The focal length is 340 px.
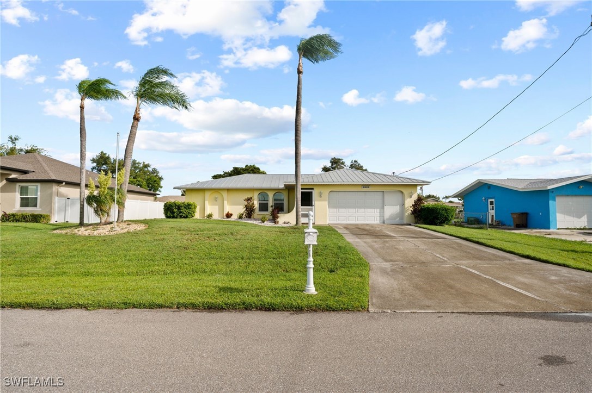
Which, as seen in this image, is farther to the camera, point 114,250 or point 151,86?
point 151,86

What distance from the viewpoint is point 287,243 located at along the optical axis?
11211 mm

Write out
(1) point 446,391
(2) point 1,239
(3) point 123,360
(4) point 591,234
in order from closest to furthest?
(1) point 446,391, (3) point 123,360, (2) point 1,239, (4) point 591,234

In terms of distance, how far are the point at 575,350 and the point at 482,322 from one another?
1179 millimetres

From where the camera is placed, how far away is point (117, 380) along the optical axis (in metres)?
3.35

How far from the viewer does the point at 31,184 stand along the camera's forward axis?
20500 mm

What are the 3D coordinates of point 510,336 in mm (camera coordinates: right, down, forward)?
(2846, 1869, 4520)

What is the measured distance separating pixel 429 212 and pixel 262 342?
17.2 meters

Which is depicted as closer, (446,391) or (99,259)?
(446,391)

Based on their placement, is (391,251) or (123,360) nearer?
(123,360)

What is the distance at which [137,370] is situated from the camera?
3.54 metres

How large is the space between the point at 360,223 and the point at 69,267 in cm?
1516

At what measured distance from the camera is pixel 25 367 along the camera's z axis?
3615 millimetres

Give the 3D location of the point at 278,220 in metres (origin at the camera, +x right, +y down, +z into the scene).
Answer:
(-1.10, 1.50, 20.86)

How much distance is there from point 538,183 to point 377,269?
19.8 metres

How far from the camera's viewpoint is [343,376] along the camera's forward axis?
3.42m

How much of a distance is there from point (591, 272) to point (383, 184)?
1191cm

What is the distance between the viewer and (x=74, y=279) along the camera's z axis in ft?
26.6

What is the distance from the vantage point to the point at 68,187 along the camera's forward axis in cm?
2191

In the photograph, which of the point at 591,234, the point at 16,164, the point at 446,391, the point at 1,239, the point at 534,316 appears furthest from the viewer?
the point at 16,164

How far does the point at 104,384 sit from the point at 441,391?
3.21 metres

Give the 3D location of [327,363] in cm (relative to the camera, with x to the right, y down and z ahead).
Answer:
(34, 183, 370)

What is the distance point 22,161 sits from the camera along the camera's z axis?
22.7 metres
